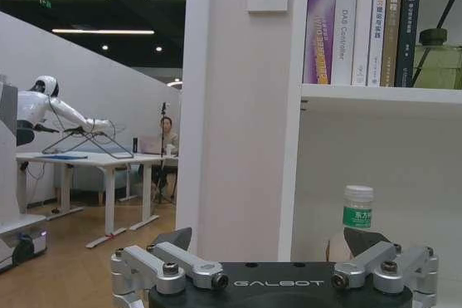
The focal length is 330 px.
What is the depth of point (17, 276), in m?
2.19
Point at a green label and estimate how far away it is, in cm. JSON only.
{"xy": [354, 217], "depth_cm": 46.7}
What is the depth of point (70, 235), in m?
3.07
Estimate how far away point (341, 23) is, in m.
0.50
